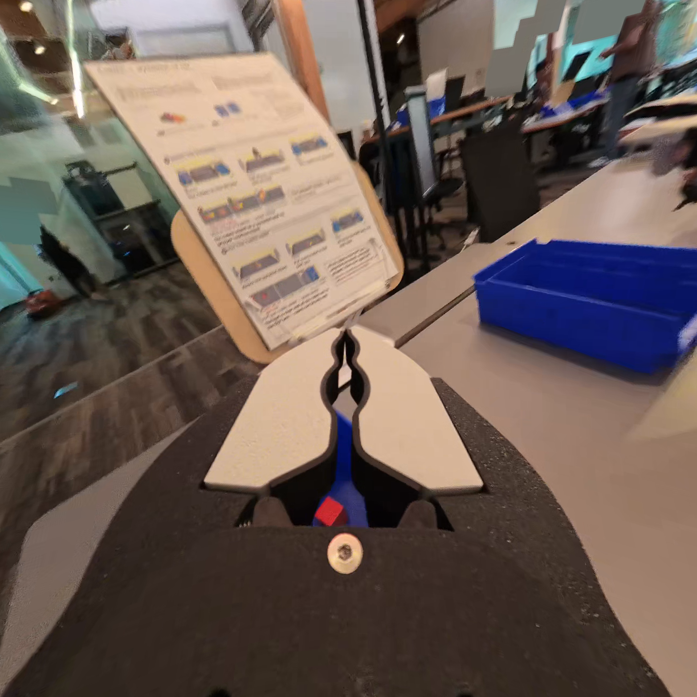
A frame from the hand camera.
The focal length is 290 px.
lens-to-grey table seen at (528,415) distance	40.0 cm
deeper of point (684,378) and the red cube seen at (329,511)	point (684,378)
farther of point (76,191) and the tan board seen at (205,280)	point (76,191)
depth to point (354,175)	50.2 cm
sensor-to-point (229,15) distance	305.4 cm
nearer to lens (point (537,221) / point (199,395))	point (537,221)
depth at point (122,108)	36.8 cm
3D distance between the grey table seen at (528,415) and the tan board seen at (205,280)	47.0 cm
